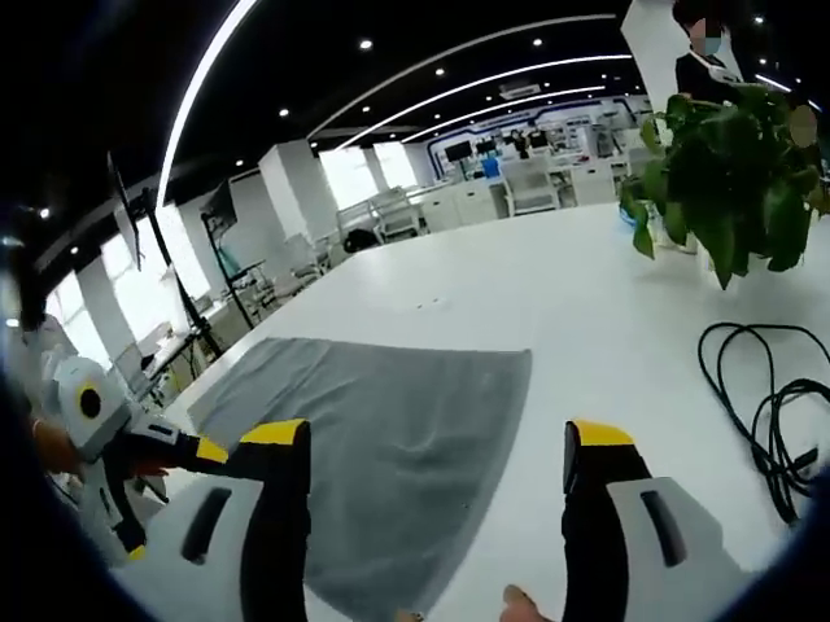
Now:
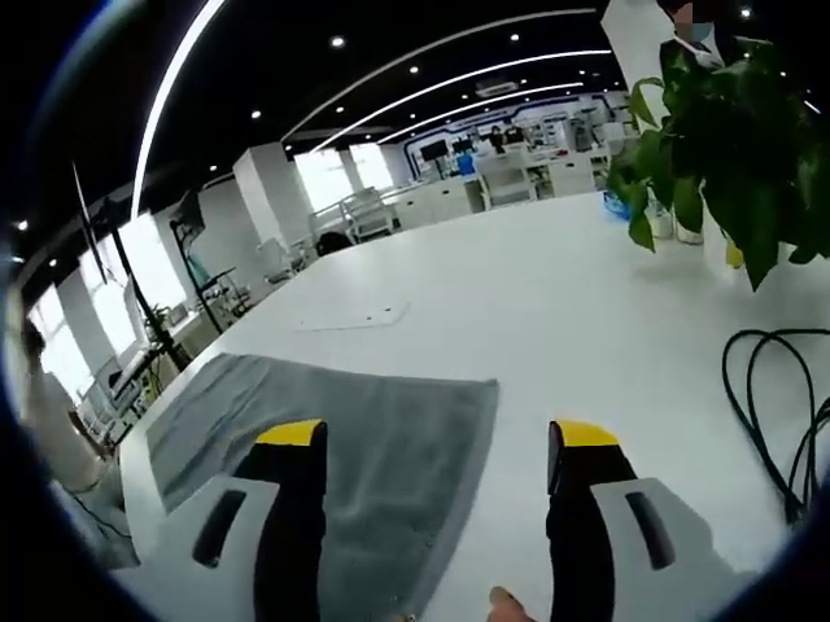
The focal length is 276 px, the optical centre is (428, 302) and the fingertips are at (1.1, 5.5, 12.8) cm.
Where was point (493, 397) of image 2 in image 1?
[528, 367]
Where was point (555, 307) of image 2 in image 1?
[571, 303]
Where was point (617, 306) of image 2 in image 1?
[621, 303]
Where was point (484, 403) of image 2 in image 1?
[520, 372]
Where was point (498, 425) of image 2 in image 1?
[530, 395]
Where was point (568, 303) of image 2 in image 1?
[582, 300]
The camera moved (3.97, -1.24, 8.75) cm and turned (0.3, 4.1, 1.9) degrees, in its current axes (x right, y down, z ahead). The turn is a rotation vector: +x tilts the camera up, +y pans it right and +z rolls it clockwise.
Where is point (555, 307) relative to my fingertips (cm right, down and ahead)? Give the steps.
Same point in image 1: (571, 303)
Lens distortion: small
Without the rotation = (571, 303) rotated by (-0.3, -4.1, -1.9) degrees = (547, 300)
Parallax in x = 547 - 555 = -8 px, too small to triangulate
Estimated depth ≈ 30.3 cm
Right of the camera ≈ 15.0 cm
Down from the camera ≈ 0.6 cm
From the fingertips = (right, down, depth) - fingertips = (15.0, 0.6, 30.3) - (1.1, 5.5, 12.8) = (13.9, -4.9, 17.5) cm
Between the fingers? no
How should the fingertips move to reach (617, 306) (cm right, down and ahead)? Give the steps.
Same point in image 1: (621, 303)
Lens distortion: too large to triangulate
Estimated depth ≈ 25.8 cm
Right of the camera ≈ 21.3 cm
Down from the camera ≈ 0.5 cm
From the fingertips = (right, down, depth) - fingertips = (21.3, 0.5, 25.8) - (1.1, 5.5, 12.8) = (20.2, -5.0, 13.0) cm
Between the fingers? no
